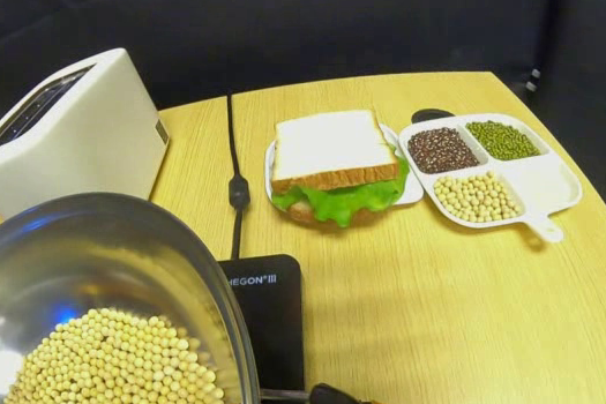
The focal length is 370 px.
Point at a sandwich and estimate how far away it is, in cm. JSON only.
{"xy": [338, 173], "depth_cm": 27.5}
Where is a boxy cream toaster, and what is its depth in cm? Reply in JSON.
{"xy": [76, 142], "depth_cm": 25.1}
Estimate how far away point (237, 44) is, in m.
0.540
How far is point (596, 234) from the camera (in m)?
0.241
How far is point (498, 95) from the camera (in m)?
0.389
